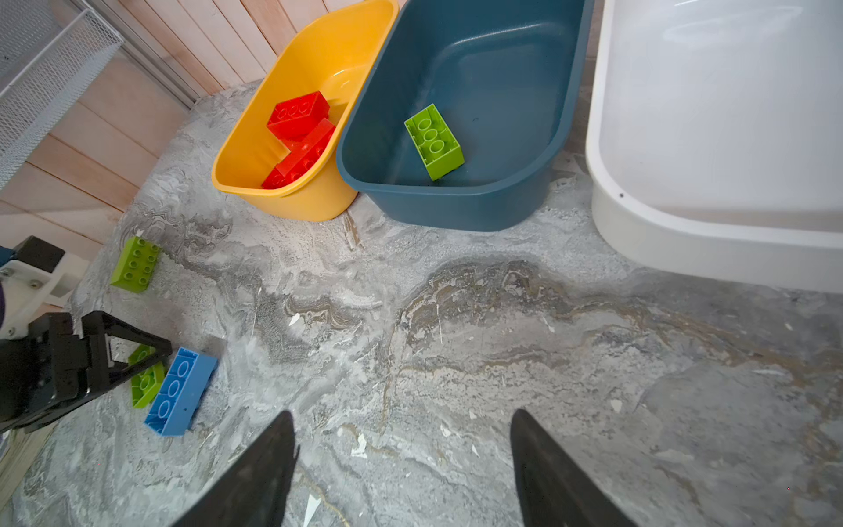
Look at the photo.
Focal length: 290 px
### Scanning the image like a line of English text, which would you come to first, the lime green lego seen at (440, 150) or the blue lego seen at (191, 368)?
the blue lego

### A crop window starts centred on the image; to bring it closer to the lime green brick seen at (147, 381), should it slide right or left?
left

